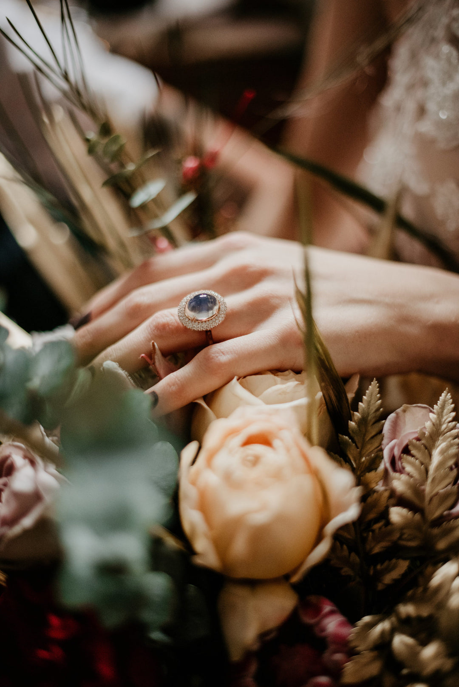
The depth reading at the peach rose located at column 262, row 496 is 163 millimetres.
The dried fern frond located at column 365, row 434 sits 199 millimetres from the camera.
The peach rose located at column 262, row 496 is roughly 56 millimetres across.
